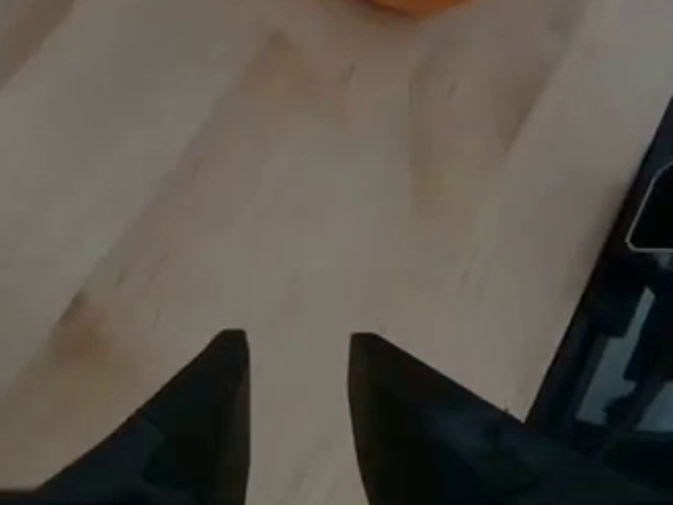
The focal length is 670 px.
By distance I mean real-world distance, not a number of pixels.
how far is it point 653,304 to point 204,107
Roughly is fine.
170 mm
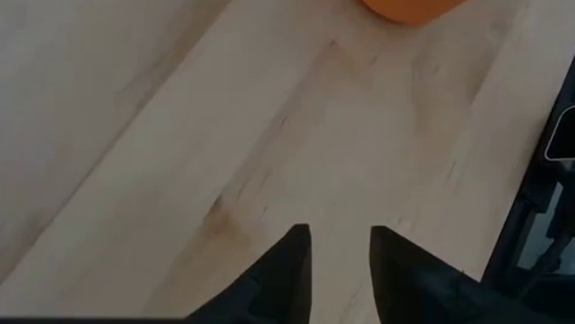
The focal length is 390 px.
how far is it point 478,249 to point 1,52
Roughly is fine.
246 mm
